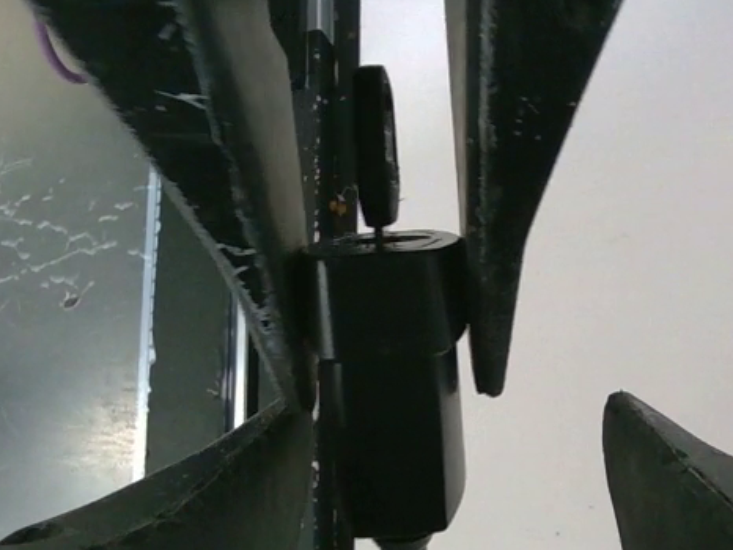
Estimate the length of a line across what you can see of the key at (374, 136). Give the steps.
True span: about 2.8 cm
Edge pixels: (369, 66), (381, 228)
Span in the image = sqrt((381 - 369)^2 + (228 - 66)^2) = 162 px
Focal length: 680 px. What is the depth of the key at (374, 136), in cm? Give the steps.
Depth = focal length * true span / span in the image = 680 * 2.8 / 162 = 11.8 cm
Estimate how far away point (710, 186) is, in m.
0.37
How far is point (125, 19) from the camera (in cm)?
7.2
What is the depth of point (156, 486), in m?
0.09
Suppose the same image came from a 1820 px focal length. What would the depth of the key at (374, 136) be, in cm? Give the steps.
Depth = focal length * true span / span in the image = 1820 * 2.8 / 162 = 31.5 cm
